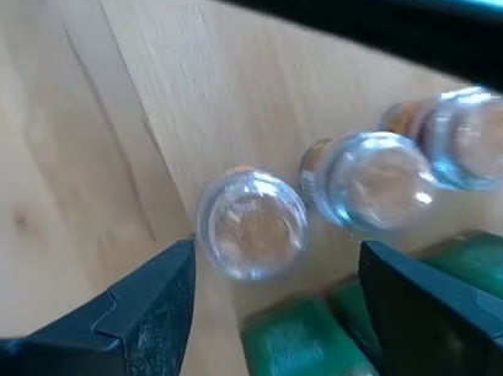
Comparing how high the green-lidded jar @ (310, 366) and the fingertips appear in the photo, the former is lower.
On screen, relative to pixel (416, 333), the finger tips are higher.
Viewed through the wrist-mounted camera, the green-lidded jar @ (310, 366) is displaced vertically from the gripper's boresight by 4.7 cm down.
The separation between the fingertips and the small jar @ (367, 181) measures 4.8 cm.
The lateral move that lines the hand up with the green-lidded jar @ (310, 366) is 1.2 cm to the right.
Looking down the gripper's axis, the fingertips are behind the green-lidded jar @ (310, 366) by 0.7 cm.
